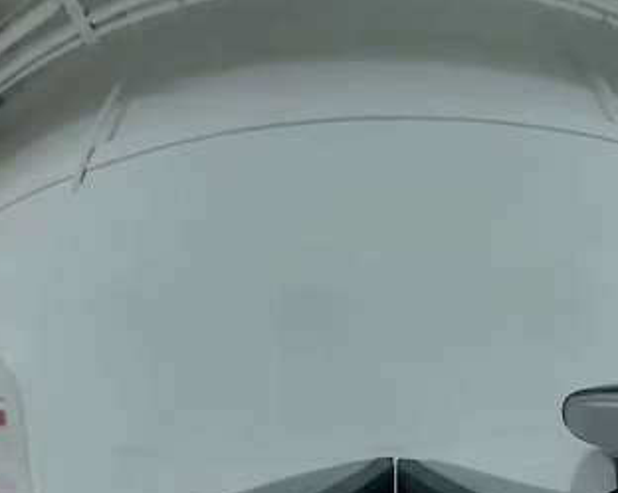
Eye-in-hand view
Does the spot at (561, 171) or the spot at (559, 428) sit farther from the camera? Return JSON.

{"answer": "spot at (561, 171)"}

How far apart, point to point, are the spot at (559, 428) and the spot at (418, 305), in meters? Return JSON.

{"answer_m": 0.509}

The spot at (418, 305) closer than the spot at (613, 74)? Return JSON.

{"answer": true}

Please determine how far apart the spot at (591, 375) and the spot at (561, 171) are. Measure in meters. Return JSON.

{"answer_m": 0.744}

